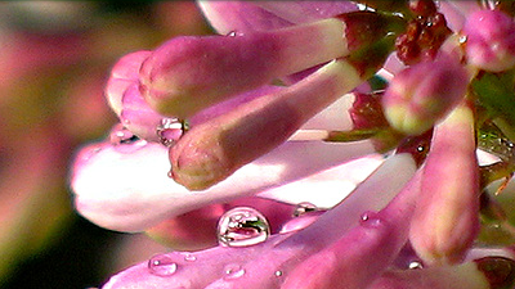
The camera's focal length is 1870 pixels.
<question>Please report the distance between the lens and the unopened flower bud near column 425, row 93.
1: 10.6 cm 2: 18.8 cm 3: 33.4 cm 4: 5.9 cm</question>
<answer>4</answer>
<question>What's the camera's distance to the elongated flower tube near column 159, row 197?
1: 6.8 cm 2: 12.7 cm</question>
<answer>1</answer>
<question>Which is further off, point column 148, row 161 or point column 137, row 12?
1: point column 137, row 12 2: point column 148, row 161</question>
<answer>1</answer>
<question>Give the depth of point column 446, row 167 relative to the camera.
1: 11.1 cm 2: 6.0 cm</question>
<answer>2</answer>
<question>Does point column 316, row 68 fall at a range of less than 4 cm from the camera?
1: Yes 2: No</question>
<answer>2</answer>
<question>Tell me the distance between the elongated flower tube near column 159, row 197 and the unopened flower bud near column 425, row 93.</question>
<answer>1.3 cm</answer>
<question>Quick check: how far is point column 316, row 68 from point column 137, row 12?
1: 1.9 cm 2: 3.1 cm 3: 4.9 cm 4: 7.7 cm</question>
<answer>3</answer>
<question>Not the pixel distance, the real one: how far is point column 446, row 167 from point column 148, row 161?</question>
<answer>1.3 cm</answer>
